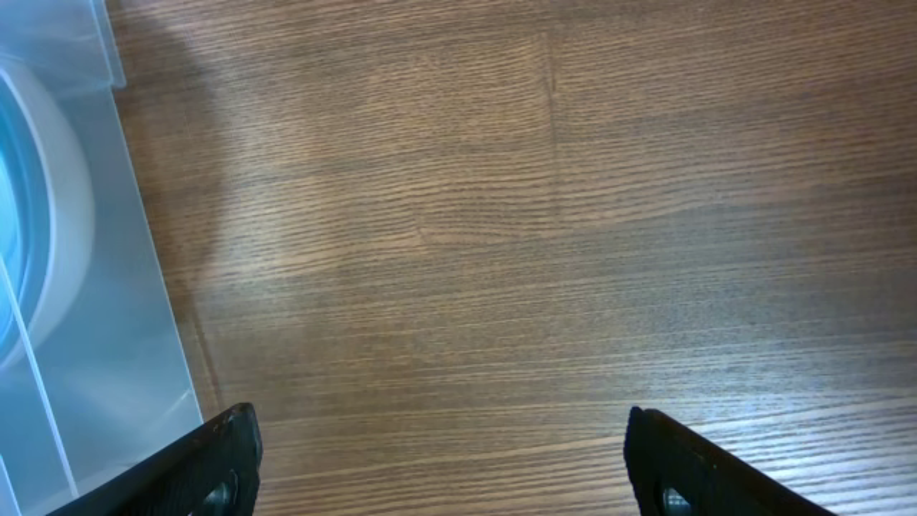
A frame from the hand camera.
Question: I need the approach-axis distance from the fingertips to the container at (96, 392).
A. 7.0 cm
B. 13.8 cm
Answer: B

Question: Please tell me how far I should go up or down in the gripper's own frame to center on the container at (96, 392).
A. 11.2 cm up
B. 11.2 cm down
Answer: B

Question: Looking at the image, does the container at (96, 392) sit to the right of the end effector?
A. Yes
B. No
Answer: B

